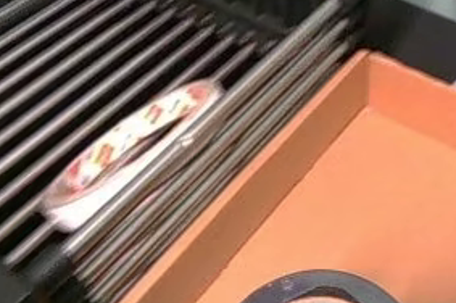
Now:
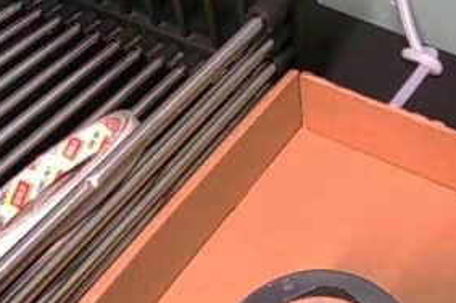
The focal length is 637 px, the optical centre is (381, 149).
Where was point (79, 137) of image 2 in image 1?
[159, 105]
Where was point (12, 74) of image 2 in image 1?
[93, 45]
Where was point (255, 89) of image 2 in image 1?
[326, 66]
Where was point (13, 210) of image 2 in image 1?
[98, 169]
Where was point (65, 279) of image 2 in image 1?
[153, 231]
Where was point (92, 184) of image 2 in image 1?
[184, 144]
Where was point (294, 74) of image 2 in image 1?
[363, 54]
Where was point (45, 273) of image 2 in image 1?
[139, 223]
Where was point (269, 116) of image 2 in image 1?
[339, 93]
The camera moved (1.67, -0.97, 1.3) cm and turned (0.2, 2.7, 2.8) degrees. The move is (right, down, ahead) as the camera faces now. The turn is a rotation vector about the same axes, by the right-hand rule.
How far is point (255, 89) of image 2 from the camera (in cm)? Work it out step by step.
Match in image 1: (326, 66)
Lens distortion: small
With the camera's turn undone = (326, 66) rotated by (-0.2, -2.7, -2.8) degrees = (292, 71)
Parallax in x = 292 - 255 = 37 px
Pixels from centre = 292 - 381 = -89 px
Depth = (focal length * move right - pixels from centre * move ahead) / parallax = (637 * 1.67 - (-89) * 1.3) / 37 = (1063.79 - (-115.7)) / 37 = 1179.49 / 37 = 31.9 cm
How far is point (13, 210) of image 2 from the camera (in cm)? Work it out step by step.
Match in image 1: (98, 169)
Lens distortion: small
With the camera's turn undone = (98, 169) rotated by (-0.2, -2.7, -2.8) degrees = (63, 187)
Parallax in x = 63 - 13 = 50 px
Pixels from centre = 63 - 381 = -318 px
Depth = (focal length * move right - pixels from centre * move ahead) / parallax = (637 * 1.67 - (-318) * 1.3) / 50 = (1063.79 - (-413.4)) / 50 = 1477.19 / 50 = 29.5 cm
